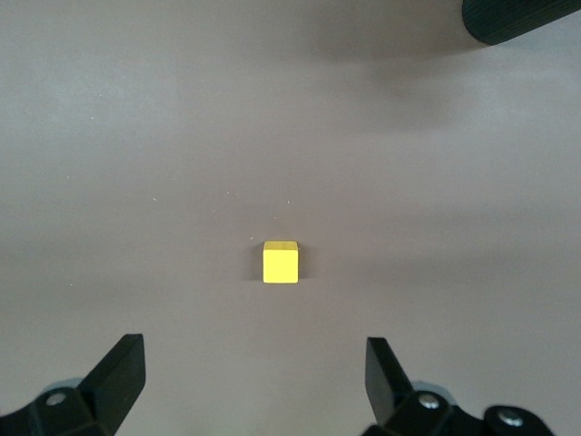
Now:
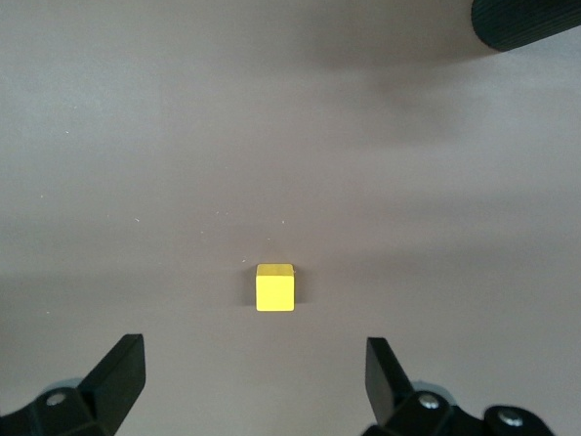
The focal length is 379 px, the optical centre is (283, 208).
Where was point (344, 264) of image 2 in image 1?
[344, 242]
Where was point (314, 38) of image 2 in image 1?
[318, 33]
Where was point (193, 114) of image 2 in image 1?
[207, 102]
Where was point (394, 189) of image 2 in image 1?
[391, 172]
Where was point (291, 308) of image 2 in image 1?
[295, 280]
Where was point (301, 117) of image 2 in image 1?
[305, 105]
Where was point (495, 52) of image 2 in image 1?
[484, 45]
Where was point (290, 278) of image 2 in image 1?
[295, 252]
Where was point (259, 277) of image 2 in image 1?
[266, 251]
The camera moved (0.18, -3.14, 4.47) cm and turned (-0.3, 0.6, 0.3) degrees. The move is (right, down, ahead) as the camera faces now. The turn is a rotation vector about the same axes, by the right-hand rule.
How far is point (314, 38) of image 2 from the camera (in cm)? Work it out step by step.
In image 1: (318, 33)
Lens distortion: small
With the camera's turn undone = (318, 33) rotated by (0.3, -0.6, -0.3) degrees = (313, 31)
Shift in y = 31 - 38 = -7 px, too small to triangulate
Estimated depth ≈ 47.7 cm
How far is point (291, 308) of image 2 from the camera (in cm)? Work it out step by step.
In image 1: (295, 280)
Lens distortion: small
With the camera's turn undone = (295, 280) rotated by (0.3, -0.6, -0.3) degrees = (291, 278)
Shift in y = 278 - 308 = -30 px
Pixels from centre = 278 - 208 = 70 px
Depth = (focal length × move down - pixels from centre × move ahead) / shift = (379 × (-3.14) - 70 × 4.47) / (-30) = (-1190.06 - 312.9) / (-30) = -1502.96 / (-30) = 50.1 cm
